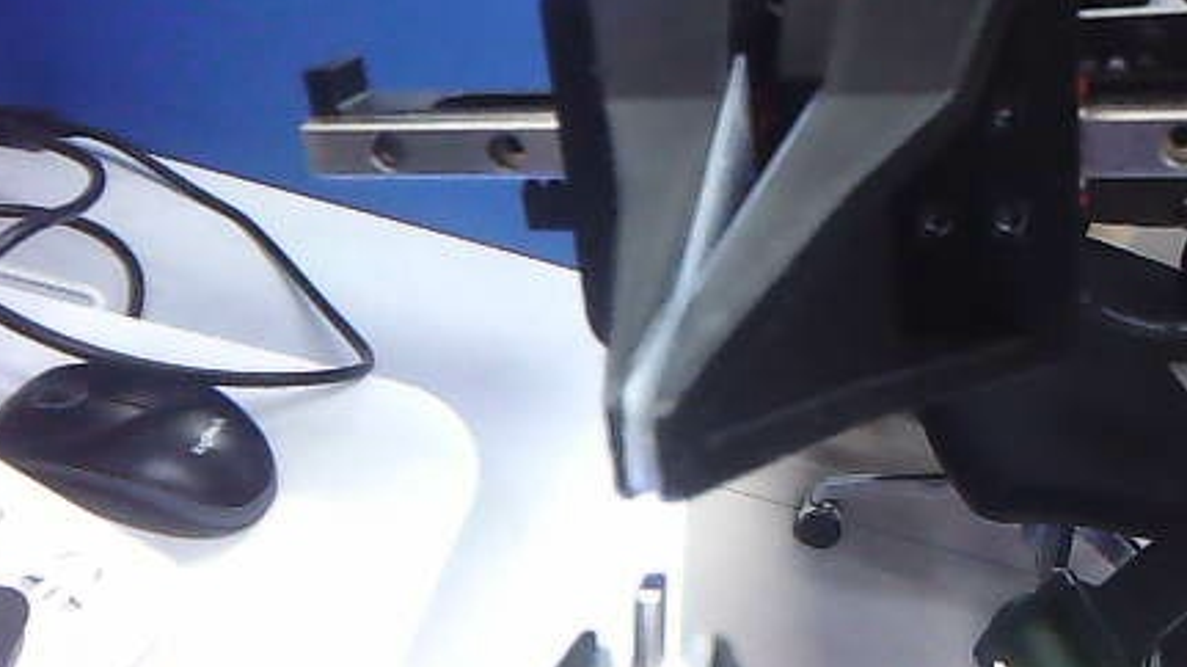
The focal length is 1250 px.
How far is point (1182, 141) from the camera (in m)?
0.172
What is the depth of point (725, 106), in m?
0.151
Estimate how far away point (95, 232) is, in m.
0.687
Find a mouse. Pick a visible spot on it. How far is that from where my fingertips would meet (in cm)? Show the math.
Where the fingertips would meet: pixel (650, 654), depth ~ 9.5 cm
Mouse: pixel (152, 450), depth ~ 47.9 cm
Ahead = object depth - fingertip depth = 47.9 - 9.5 = 38.4 cm
Right of the fingertips ~ -22.7 cm
Down from the fingertips ~ 7.6 cm
Total distance = sqrt(ahead**2 + right**2 + down**2) = sqrt(38.4**2 + (-22.7)**2 + 7.6**2) = 45.3 cm
